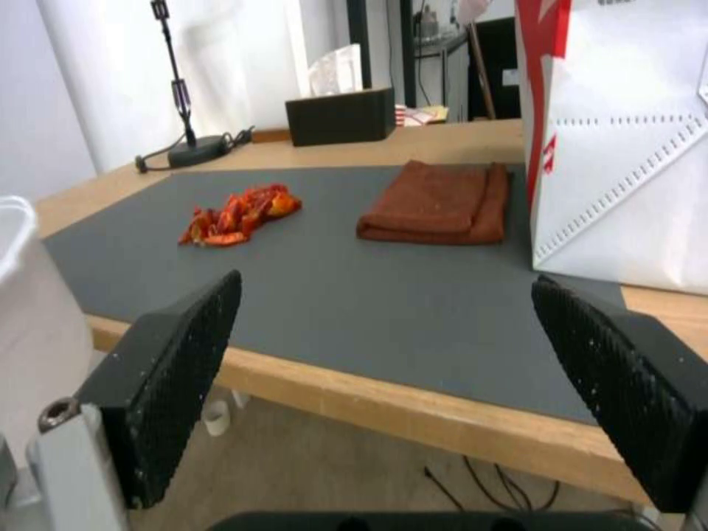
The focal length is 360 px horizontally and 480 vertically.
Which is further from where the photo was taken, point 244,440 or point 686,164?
point 244,440

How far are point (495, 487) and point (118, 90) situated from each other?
4.763ft

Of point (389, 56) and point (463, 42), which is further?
point (463, 42)

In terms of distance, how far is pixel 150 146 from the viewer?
1172 mm

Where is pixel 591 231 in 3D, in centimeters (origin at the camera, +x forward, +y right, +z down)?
(28.4, 18.8, -2.5)

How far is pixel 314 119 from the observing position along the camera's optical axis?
80.3cm

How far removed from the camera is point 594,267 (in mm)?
292

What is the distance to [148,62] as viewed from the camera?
1050 mm

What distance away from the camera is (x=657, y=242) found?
27.2cm

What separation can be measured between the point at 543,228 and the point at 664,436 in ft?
0.81

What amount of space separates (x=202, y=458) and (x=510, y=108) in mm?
2405

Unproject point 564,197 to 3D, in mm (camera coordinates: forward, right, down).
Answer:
(282, 165, -45)

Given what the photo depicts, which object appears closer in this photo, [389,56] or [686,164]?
[686,164]

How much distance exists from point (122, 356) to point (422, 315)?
238 mm

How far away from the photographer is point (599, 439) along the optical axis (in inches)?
7.60

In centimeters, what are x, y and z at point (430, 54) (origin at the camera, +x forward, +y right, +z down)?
(172.2, 36.4, -78.9)

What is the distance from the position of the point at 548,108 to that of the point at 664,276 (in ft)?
0.44

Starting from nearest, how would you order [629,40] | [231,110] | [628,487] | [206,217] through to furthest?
[628,487]
[629,40]
[206,217]
[231,110]

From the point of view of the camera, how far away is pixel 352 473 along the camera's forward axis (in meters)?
1.11

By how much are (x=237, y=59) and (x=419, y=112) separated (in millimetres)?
665

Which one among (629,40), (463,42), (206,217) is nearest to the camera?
(629,40)

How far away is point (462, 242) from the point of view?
0.37 m

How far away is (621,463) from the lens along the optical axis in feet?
0.60
